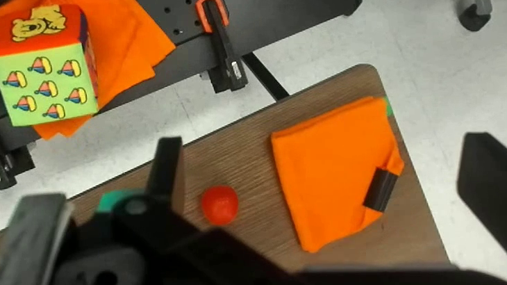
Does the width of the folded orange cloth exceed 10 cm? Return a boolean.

true

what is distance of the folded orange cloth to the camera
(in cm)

61.4 cm

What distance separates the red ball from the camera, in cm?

57.4 cm

